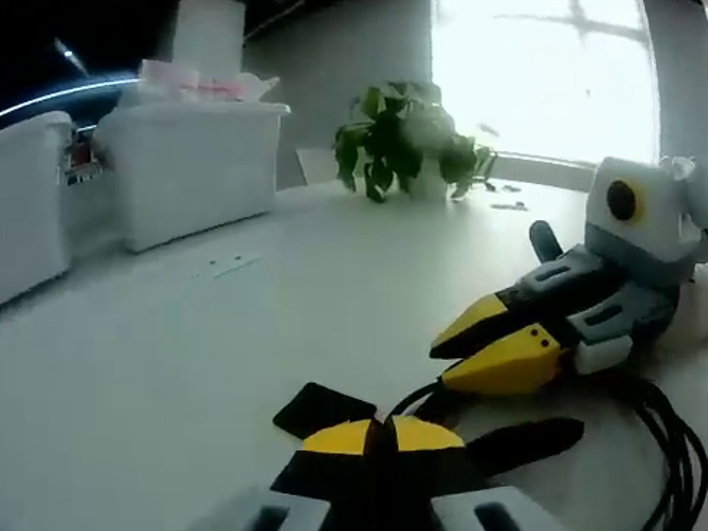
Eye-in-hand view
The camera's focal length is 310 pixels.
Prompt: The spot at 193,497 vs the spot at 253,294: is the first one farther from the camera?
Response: no

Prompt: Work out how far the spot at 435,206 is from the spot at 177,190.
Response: 55.3 cm

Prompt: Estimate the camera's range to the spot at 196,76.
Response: 45.3 cm

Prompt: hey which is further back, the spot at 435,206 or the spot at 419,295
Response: the spot at 435,206

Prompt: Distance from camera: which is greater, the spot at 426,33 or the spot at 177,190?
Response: the spot at 426,33

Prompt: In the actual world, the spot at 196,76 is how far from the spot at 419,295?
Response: 57.7 cm

